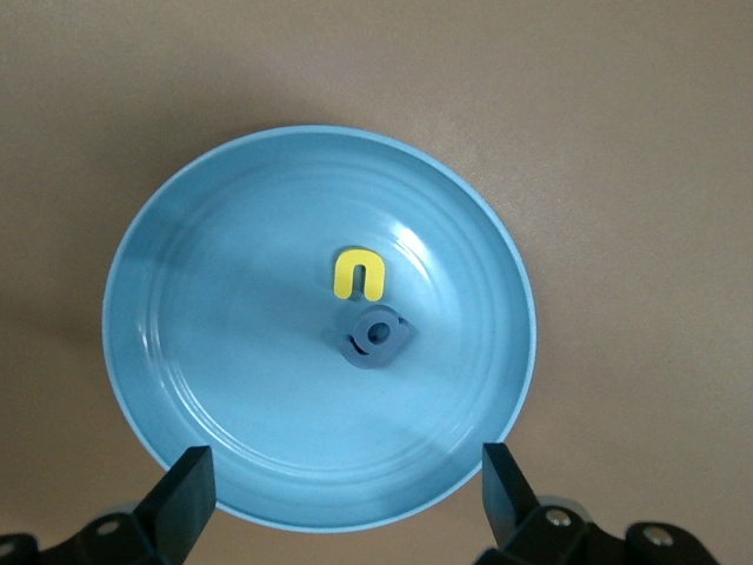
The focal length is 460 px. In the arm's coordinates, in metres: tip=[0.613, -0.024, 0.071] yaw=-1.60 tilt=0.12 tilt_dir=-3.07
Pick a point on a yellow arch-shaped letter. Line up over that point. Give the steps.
Yellow arch-shaped letter: pixel (351, 258)
Spot straight below the gripper: (354, 371)
Offset right in the picture ≈ -0.001 m
Offset up in the picture ≈ 0.059 m
Picture right, in the arm's axes = (cos(yaw), sin(yaw)) = (cos(-1.60), sin(-1.60)) = (-0.029, -1.000)
Picture up, in the arm's axes = (-sin(yaw), cos(yaw)) = (1.000, -0.029)
Move = offset right × picture right + offset up × picture up = -0.001 × (-0.029, -1.000) + 0.059 × (1.000, -0.029) = (0.059, -0.001) m
Goal = tip + move = (0.613, -0.024) + (0.059, -0.001) = (0.672, -0.025) m
Length of the move = √(0.059² + (-0.001)²) = 0.059 m
Already lined up (within 0.02 m)? 0.059 ≥ 0.02, so no
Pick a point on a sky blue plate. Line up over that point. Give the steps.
Sky blue plate: pixel (226, 323)
Spot straight below the gripper: (354, 371)
Offset right in the picture ≈ -0.062 m
Offset up in the picture ≈ 0.027 m
Picture right, in the arm's axes = (cos(yaw), sin(yaw)) = (cos(-1.60), sin(-1.60)) = (-0.029, -1.000)
Picture up, in the arm's axes = (-sin(yaw), cos(yaw)) = (1.000, -0.029)
Move = offset right × picture right + offset up × picture up = -0.062 × (-0.029, -1.000) + 0.027 × (1.000, -0.029) = (0.029, 0.061) m
Goal = tip + move = (0.613, -0.024) + (0.029, 0.061) = (0.642, 0.037) m
Length of the move = √(0.029² + 0.061²) = 0.068 m
Already lined up (within 0.02 m)? 0.068 ≥ 0.02, so no
